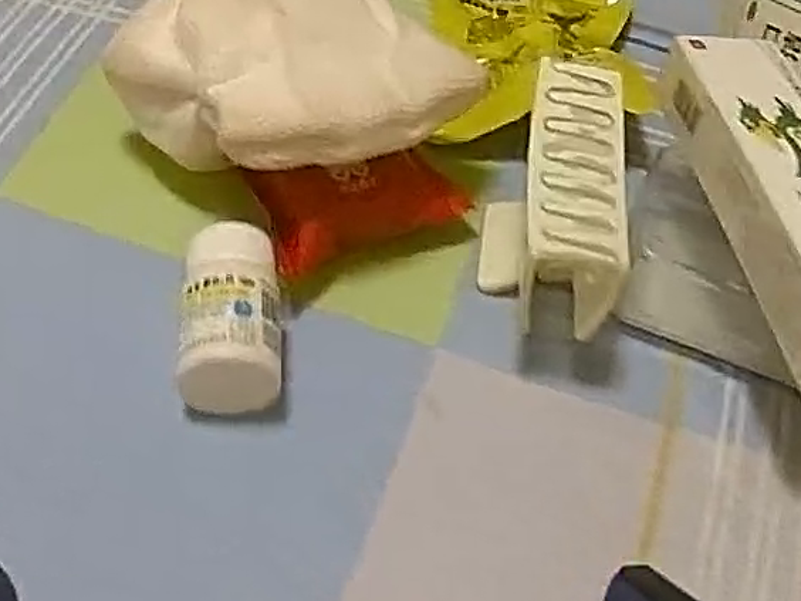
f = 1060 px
- If the small white pill bottle at pixel (229, 309) stays put and the yellow packet at pixel (513, 13) is nudged so they separate, which way is the yellow packet at pixel (513, 13) nudged, right or left, as the camera sees it?
Options: right | left
- right
- Which way would a fan aimed from the small white pill bottle at pixel (229, 309) at the yellow packet at pixel (513, 13) push the air, left or right as seen by the camera?
Options: right | left
- right
